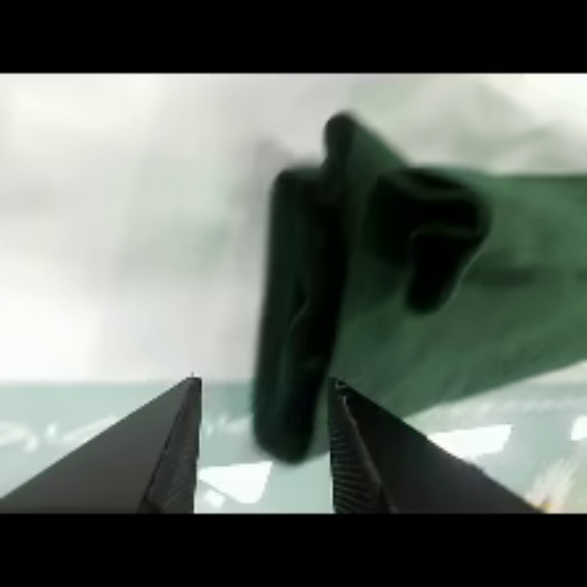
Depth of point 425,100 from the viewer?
26.6 centimetres

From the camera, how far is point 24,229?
17.1 centimetres

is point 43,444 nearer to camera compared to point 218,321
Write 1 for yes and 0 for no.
1

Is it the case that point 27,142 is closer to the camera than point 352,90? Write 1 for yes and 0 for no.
1

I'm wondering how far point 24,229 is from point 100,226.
2.2 centimetres

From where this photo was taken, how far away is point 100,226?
18.5 centimetres

